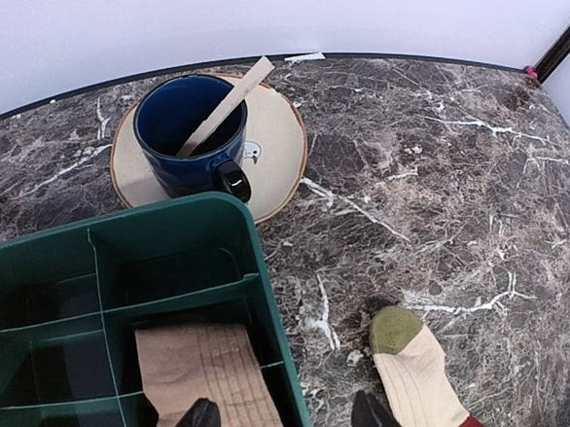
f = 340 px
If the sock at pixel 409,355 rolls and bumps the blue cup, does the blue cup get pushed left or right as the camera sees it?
Left.
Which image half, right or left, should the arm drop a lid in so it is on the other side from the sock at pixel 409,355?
Left.
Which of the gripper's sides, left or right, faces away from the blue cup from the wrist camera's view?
Right.
